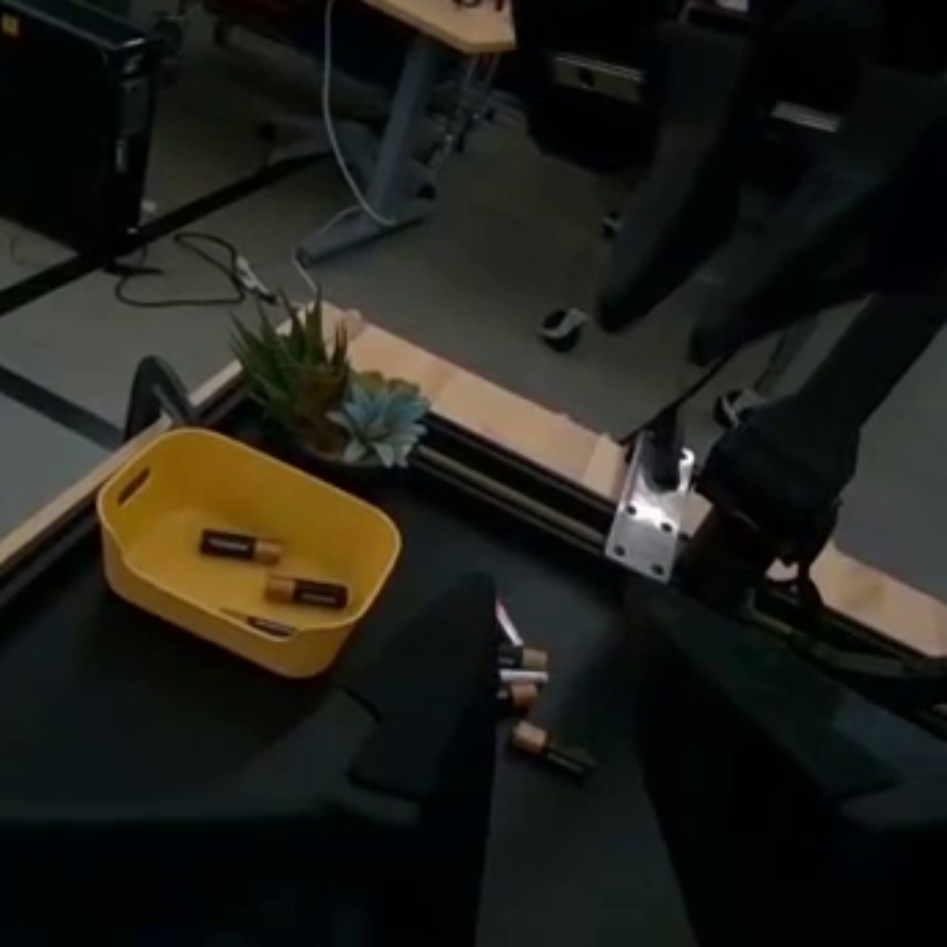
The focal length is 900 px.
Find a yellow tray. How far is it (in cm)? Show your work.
Location: (139, 507)
Endpoints: (105, 483), (368, 610)
Apparent span = √((368 - 105)² + (610 - 483)²) = 292 px
Real span ≈ 16.0 cm
Depth = focal length · real span / apparent span = 900 · 16.0 / 292 = 49.3 cm
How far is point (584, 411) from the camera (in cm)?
238.8
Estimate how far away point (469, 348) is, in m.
2.440
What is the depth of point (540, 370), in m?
2.469
